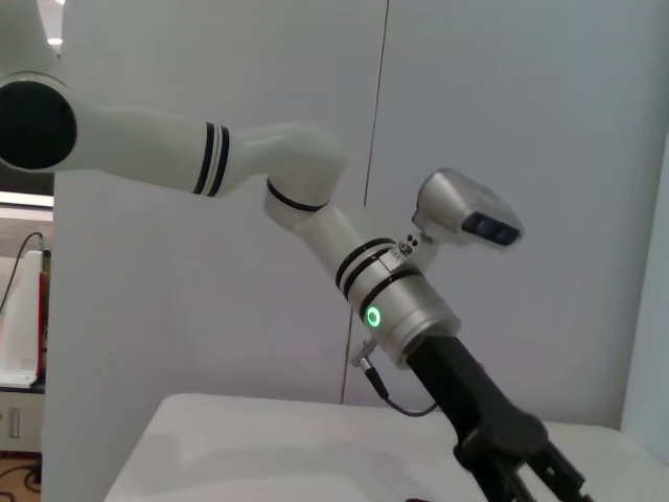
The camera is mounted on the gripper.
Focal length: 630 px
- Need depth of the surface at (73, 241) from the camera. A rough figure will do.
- about 78 cm
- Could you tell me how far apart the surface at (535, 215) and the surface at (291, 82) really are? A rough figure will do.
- about 36 cm
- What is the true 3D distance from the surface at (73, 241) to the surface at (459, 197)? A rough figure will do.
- about 51 cm
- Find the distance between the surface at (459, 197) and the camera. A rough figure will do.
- about 49 cm
